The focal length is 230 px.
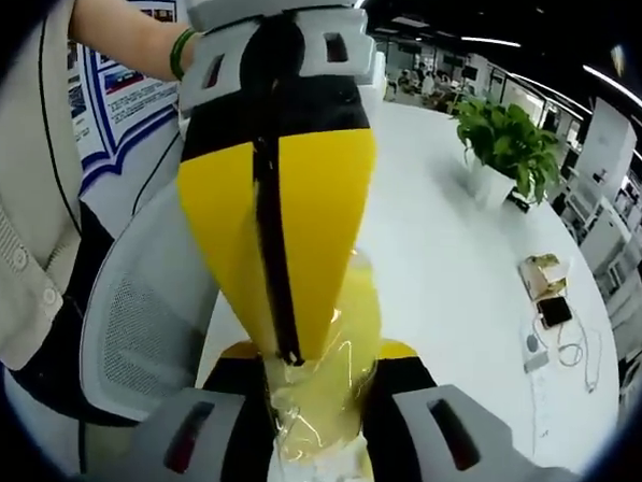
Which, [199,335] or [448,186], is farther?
[448,186]

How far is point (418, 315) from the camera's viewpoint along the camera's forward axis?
1.106ft

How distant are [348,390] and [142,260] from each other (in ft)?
1.127

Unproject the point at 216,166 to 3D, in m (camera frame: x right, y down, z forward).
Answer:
(-0.028, -0.020, 0.053)

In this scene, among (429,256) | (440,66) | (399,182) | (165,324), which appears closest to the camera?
(165,324)

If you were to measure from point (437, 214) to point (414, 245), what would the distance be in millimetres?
143

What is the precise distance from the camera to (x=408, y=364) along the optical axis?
0.242ft

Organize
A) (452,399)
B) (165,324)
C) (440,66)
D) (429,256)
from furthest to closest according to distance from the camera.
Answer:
(440,66)
(429,256)
(165,324)
(452,399)

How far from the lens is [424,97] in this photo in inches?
168.13

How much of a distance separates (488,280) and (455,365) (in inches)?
8.35

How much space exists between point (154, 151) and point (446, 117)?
2.273 m

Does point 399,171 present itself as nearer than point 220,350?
No

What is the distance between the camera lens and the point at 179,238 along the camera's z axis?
13.42 inches

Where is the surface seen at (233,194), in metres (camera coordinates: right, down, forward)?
(-0.022, -0.012, 0.053)

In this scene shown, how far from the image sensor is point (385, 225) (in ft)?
1.585

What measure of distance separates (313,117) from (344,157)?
0.051 feet

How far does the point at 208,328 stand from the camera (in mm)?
340

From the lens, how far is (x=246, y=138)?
0.055 metres

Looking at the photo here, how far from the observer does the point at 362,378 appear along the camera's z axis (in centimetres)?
7.4

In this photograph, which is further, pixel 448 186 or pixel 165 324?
pixel 448 186

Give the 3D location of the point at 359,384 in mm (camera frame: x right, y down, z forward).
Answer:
(15, 55, 73)

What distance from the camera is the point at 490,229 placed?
1.594ft

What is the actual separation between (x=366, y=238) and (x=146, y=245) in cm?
40.5
